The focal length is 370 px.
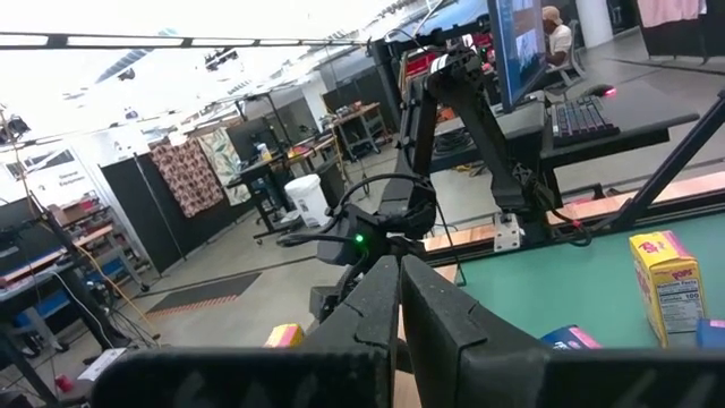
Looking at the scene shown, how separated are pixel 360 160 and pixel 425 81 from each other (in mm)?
4924

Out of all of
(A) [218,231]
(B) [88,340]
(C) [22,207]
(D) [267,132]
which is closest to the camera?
(C) [22,207]

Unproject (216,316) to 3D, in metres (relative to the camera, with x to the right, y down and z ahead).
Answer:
(-1.287, 0.945, 3.161)

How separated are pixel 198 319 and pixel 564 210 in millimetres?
3288

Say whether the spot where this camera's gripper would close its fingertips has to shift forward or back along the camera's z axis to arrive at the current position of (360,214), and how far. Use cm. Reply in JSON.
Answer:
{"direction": "forward", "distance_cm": 34.0}

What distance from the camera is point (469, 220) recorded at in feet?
9.561

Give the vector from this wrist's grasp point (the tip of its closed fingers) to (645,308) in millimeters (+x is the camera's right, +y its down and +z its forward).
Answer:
(342, 109, 348)

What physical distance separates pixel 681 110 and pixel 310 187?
3443 mm

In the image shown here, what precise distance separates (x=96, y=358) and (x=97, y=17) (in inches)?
109.65

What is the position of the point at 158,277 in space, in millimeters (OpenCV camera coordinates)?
(-2871, 963, 5039)

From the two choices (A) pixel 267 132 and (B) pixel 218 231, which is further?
(B) pixel 218 231

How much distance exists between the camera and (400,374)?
19.34 inches

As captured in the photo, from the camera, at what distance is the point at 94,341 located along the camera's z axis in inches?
137.90

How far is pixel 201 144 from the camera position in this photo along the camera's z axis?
5126mm

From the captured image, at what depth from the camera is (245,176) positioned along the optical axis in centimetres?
431.2

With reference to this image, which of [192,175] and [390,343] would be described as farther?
[192,175]

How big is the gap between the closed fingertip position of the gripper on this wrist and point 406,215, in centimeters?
36.1

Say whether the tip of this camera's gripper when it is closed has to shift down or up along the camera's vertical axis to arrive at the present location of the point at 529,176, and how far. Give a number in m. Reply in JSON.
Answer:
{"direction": "up", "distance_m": 0.075}

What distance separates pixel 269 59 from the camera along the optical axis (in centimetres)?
506.1

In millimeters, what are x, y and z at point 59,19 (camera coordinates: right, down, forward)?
(-2199, -1346, 2610)

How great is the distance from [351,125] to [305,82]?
882 mm

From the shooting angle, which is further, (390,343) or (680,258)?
(680,258)

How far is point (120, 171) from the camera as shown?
467.1cm

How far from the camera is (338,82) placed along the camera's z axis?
513.3 centimetres

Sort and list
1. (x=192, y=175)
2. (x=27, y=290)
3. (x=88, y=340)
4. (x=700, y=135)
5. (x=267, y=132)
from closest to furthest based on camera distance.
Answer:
(x=700, y=135), (x=27, y=290), (x=88, y=340), (x=267, y=132), (x=192, y=175)

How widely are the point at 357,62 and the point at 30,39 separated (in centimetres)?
354.0

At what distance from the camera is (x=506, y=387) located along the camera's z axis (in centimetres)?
4.3
